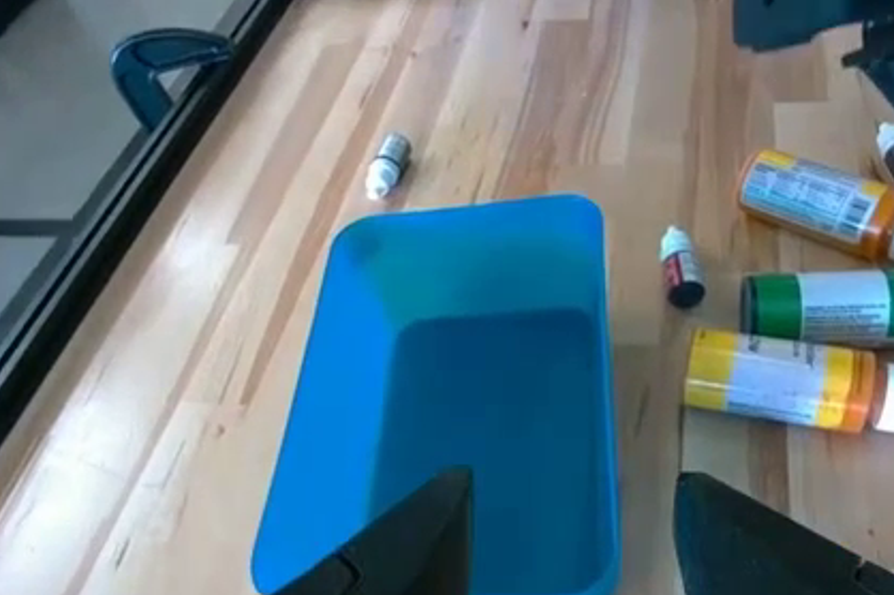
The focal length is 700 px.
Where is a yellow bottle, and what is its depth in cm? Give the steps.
Pixel: (835, 206)
Edges: (853, 253), (876, 182)
Size in pixels = √((876 - 853)² + (253 - 182)²) = 75 px
Physical size ≈ 3.6 cm
Distance = focal length × physical size / size in pixels = 700 × 3.6 / 75 = 33.6 cm
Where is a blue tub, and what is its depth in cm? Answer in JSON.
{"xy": [456, 369], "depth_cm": 35.0}
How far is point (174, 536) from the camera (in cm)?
32.5
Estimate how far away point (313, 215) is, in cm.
44.1
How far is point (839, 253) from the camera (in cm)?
35.3
